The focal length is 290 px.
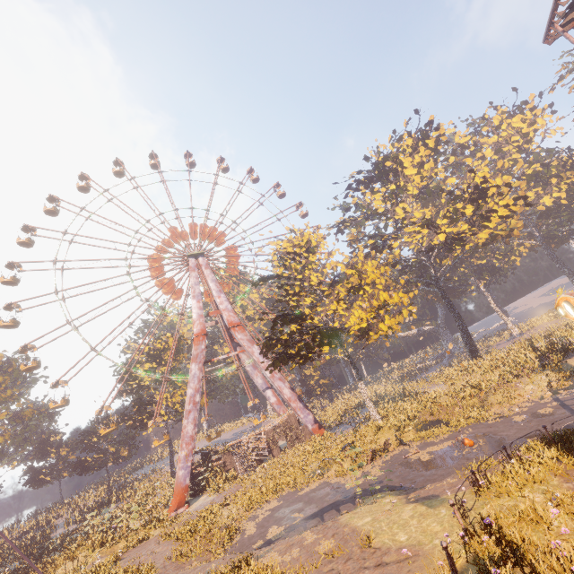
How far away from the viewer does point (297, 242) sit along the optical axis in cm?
2600

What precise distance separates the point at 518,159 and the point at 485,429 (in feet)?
152

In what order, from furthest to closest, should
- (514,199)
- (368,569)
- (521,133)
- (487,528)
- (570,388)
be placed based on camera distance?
1. (521,133)
2. (514,199)
3. (570,388)
4. (368,569)
5. (487,528)

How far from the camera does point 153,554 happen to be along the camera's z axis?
1686cm

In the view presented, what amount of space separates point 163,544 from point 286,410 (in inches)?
883

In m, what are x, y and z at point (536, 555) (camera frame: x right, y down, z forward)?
(5.62, 6.04, 6.45)

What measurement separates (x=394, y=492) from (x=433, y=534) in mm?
5203

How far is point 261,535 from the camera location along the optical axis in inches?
590

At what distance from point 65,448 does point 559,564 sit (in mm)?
64810

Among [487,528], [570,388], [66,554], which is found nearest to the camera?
[487,528]

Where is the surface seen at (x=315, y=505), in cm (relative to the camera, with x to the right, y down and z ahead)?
(159, 1231, 1617)

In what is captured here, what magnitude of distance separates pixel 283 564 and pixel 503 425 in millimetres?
14615

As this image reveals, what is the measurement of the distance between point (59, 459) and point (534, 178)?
8621 cm

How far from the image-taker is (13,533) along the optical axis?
4378cm

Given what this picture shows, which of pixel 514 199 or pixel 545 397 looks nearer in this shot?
pixel 545 397

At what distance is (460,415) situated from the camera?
850 inches

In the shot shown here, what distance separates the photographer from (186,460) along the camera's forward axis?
27.0m

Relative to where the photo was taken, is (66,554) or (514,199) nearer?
(66,554)

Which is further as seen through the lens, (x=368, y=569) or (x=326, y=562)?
(x=326, y=562)

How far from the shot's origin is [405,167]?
112 ft

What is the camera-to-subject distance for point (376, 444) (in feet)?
68.9

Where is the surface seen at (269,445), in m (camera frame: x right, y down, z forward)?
(-1.92, 17.42, 31.58)

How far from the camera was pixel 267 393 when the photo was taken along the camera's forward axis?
3888 cm
